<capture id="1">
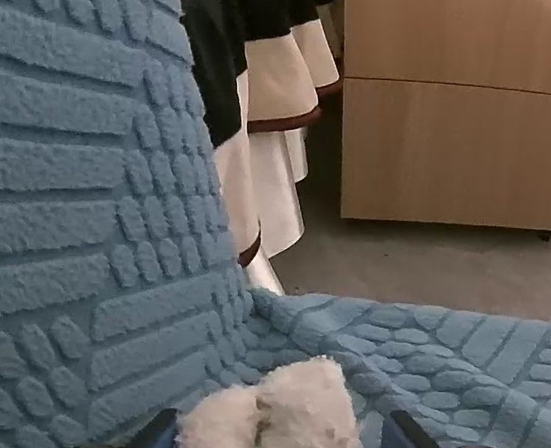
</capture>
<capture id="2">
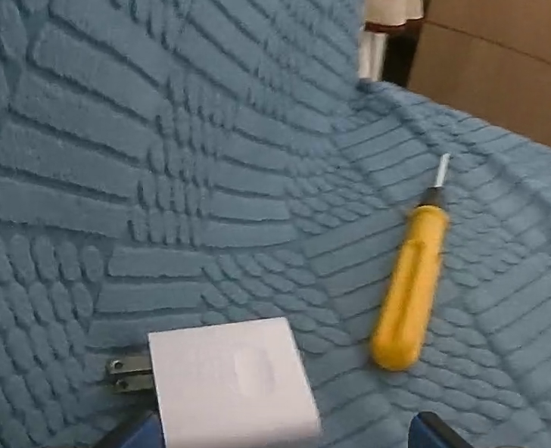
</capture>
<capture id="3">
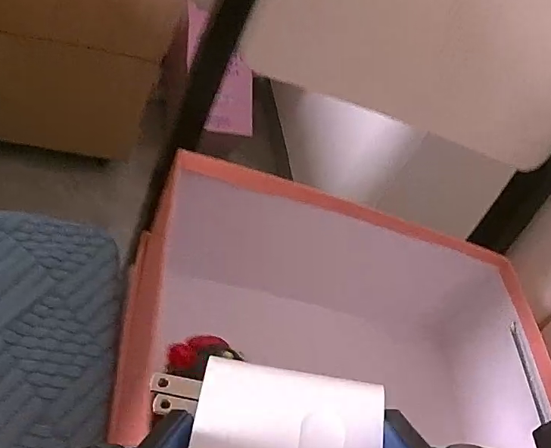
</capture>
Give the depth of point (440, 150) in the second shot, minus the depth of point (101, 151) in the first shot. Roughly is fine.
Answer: 21 centimetres.
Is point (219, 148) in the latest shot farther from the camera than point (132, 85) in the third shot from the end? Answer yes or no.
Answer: Yes.
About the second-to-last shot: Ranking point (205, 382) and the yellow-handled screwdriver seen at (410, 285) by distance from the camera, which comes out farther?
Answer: The yellow-handled screwdriver seen at (410, 285).
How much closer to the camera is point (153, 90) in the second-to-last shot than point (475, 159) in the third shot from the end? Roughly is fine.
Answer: 61 centimetres.
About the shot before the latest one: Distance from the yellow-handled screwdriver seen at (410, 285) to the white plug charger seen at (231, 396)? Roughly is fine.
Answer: 10 centimetres.
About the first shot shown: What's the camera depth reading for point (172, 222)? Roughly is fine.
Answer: 16 centimetres.
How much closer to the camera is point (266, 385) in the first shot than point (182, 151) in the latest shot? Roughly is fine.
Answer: 27 centimetres.
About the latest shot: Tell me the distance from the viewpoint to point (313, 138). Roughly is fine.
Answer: 115 centimetres.
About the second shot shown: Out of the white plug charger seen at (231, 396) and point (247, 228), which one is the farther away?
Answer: Point (247, 228).
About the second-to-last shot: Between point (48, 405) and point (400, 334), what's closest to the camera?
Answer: Point (48, 405).
